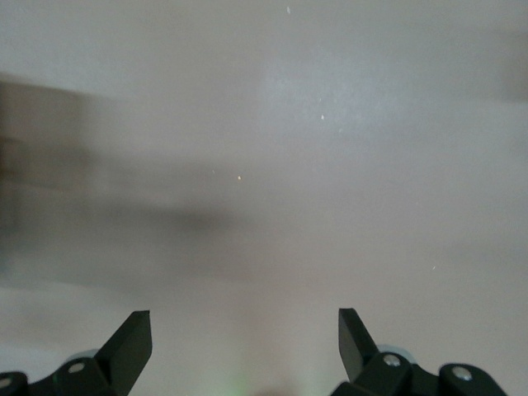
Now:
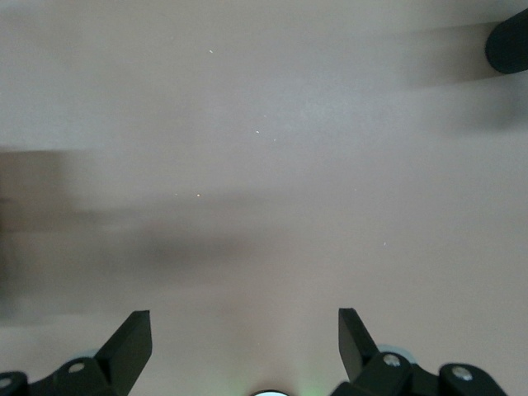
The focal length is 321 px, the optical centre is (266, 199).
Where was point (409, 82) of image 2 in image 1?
[508, 93]
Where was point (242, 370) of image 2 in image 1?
[246, 373]
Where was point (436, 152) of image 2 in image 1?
[516, 178]
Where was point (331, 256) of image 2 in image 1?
[371, 270]
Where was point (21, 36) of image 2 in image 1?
out of view
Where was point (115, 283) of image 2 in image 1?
[123, 257]
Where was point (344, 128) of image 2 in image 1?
[421, 131]
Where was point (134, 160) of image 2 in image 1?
[172, 122]
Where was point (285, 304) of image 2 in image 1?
[309, 312]
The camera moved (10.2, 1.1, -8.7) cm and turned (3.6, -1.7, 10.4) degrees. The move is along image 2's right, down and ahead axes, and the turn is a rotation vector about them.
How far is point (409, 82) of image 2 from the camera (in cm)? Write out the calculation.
Same point in image 1: (508, 93)
Lens distortion: small
With the camera's turn undone = (508, 93) rotated by (-3.6, 1.7, -10.4) degrees = (496, 70)
Disparity in x = 496 - 409 = 87 px
Pixels from centre = 496 - 266 = 230 px
Depth = (focal length × move right - pixels from centre × move ahead) / disparity = (321 × 10.2 - 230 × (-8.7)) / 87 = (3274.2 - (-2001)) / 87 = 5275.2 / 87 = 60.6 cm
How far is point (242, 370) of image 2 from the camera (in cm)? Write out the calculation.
Same point in image 1: (246, 373)
Lens distortion: small
With the camera's turn undone = (246, 373) rotated by (-3.6, 1.7, -10.4) degrees = (290, 400)
Disparity in x = 290 - 242 = 48 px
Pixels from centre = 290 - 266 = 24 px
Depth = (focal length × move right - pixels from centre × move ahead) / disparity = (321 × 10.2 - 24 × (-8.7)) / 48 = (3274.2 - (-208.8)) / 48 = 3483 / 48 = 72.6 cm
